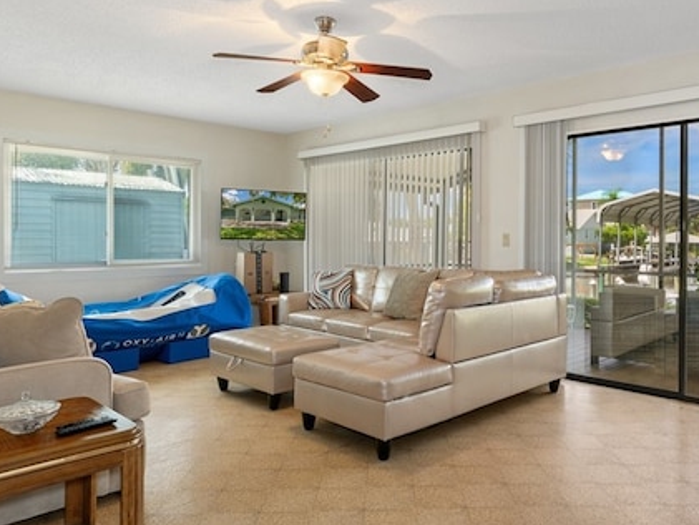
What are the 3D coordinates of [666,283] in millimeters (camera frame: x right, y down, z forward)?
(2380, 159, 3816)

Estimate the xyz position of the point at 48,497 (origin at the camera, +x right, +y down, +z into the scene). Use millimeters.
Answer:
(-1197, 947, 2416)

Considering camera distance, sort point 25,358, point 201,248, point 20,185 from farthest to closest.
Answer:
point 201,248 → point 20,185 → point 25,358

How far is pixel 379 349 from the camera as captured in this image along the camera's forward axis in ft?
11.3

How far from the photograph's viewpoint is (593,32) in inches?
129

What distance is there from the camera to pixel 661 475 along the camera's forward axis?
2.56 metres

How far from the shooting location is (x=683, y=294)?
146 inches

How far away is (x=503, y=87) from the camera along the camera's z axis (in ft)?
15.3

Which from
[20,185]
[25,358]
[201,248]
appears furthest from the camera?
[201,248]

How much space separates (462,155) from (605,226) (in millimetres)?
1545

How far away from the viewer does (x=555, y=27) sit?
10.6 ft

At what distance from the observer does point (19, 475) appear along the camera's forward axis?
176cm

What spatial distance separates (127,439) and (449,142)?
4.08m

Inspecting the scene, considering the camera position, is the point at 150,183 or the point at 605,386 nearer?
the point at 605,386

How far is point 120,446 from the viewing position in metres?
1.92

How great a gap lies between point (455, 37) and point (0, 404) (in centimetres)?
309

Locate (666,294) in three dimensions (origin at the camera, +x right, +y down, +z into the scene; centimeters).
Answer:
(238, 25, 382)

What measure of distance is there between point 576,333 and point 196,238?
4.40 m

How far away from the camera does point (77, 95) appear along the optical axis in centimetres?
548

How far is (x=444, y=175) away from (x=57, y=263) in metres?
3.95

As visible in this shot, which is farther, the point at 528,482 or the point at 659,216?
the point at 659,216

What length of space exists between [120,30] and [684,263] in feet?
13.7

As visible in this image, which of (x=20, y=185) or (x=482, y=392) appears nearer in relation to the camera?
(x=482, y=392)
